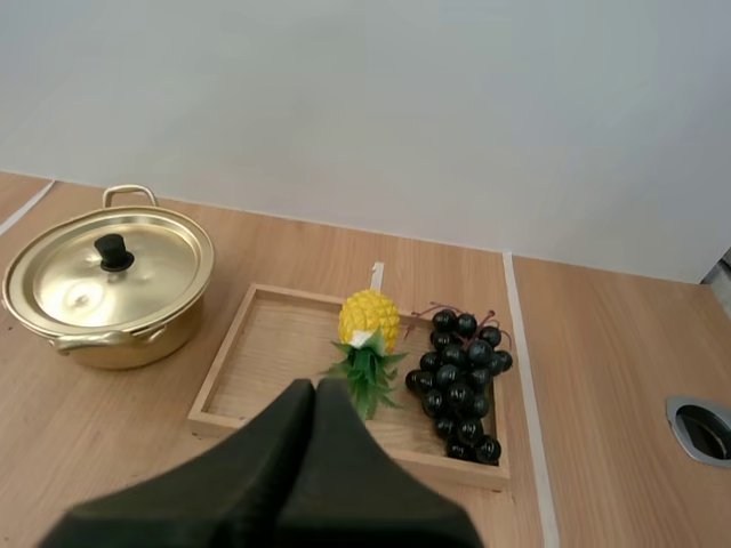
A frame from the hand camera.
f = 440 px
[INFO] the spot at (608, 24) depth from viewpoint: 39.3 cm
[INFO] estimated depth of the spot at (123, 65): 47.4 cm
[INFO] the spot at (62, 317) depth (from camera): 35.6 cm
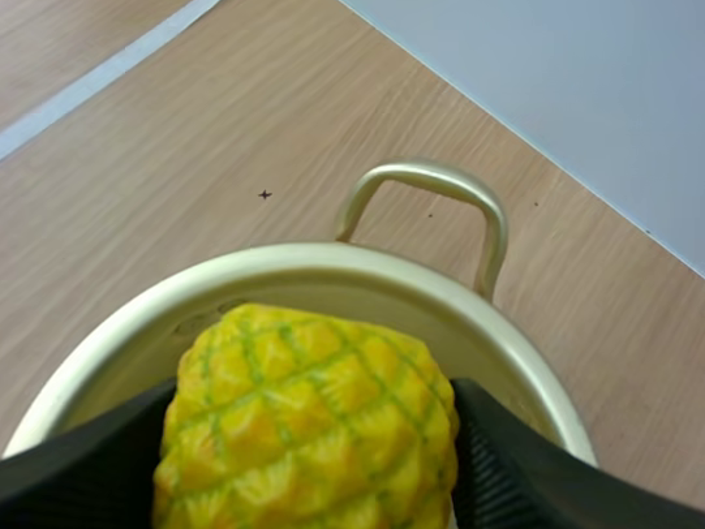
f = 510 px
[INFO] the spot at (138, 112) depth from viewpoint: 25.4 cm
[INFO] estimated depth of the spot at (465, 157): 25.8 cm
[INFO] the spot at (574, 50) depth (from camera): 26.3 cm
